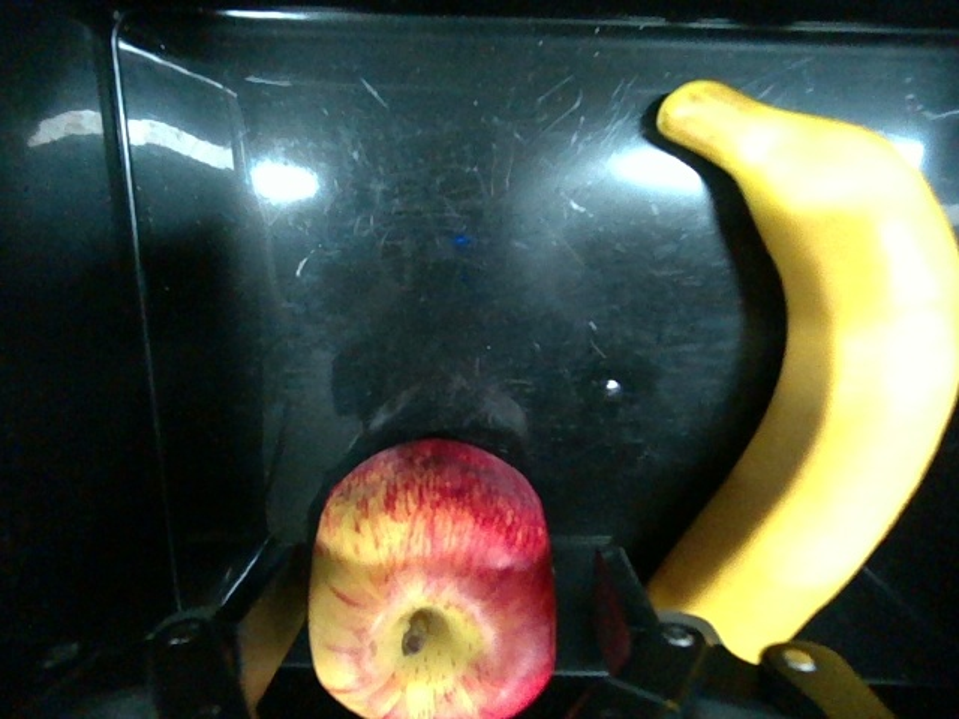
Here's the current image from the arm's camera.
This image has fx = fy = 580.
depth of the apple = 12.5 centimeters
lateral move to align with the banana = 10.3 centimeters right
the banana depth (from camera) = 14.9 centimeters
